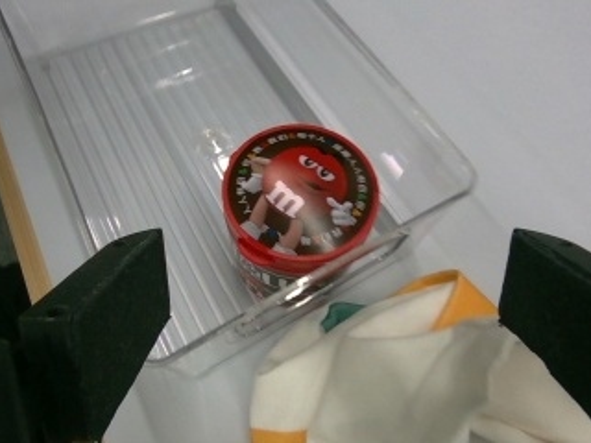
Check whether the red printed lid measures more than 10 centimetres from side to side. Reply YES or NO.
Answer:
NO.
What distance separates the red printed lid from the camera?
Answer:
16.0 centimetres.
